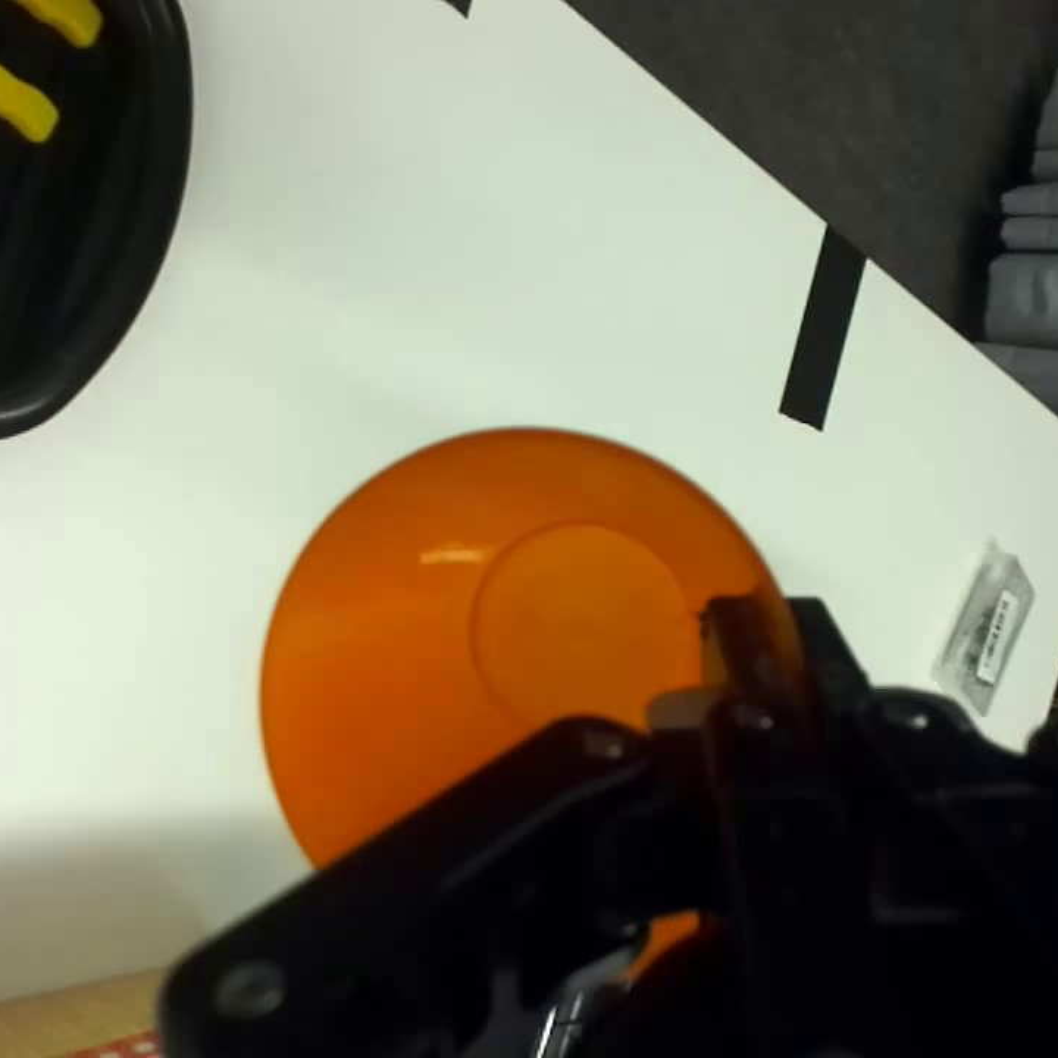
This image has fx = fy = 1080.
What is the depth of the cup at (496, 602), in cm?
18.5
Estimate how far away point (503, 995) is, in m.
0.105
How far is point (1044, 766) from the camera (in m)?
0.117
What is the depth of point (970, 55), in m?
2.106
